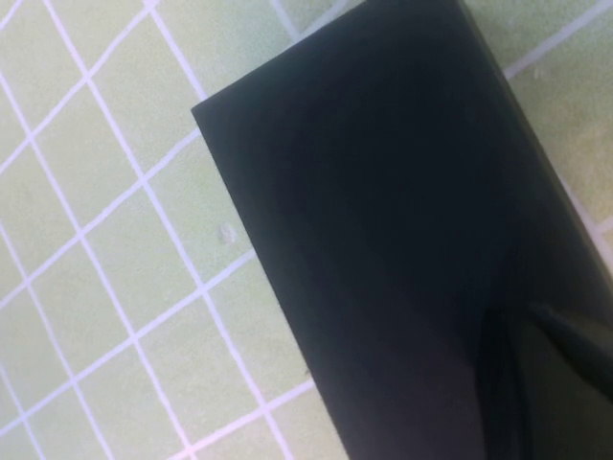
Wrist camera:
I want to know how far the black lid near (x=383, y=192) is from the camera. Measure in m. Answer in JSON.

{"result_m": 0.138}

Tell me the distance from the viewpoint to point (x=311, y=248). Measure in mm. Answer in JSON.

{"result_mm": 147}

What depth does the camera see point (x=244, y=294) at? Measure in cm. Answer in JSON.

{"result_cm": 20.2}

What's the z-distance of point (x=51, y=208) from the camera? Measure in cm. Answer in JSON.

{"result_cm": 24.1}

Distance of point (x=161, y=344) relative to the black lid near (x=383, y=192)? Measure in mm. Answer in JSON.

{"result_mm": 121}

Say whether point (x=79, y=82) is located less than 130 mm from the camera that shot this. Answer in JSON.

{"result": false}

